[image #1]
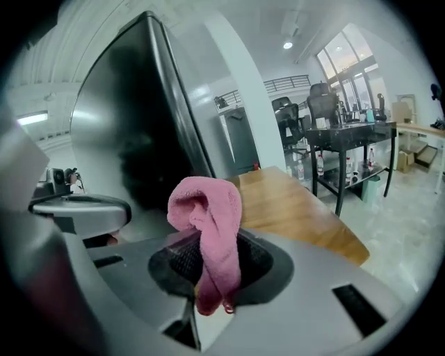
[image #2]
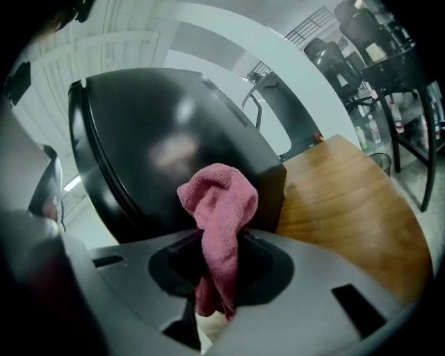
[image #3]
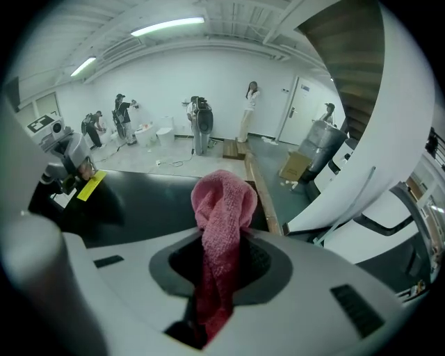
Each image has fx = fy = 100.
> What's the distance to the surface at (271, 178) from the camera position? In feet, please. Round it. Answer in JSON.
{"estimate_ft": 6}
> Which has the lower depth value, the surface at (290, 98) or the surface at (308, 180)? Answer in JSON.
{"estimate": "surface at (308, 180)"}
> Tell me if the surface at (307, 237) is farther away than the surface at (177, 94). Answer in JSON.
{"estimate": false}
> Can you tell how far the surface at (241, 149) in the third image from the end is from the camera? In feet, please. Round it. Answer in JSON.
{"estimate_ft": 4}
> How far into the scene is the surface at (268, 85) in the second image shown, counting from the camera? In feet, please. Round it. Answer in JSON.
{"estimate_ft": 3}
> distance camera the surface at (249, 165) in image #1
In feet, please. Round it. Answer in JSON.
{"estimate_ft": 4}
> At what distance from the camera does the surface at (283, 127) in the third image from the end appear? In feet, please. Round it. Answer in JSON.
{"estimate_ft": 5}
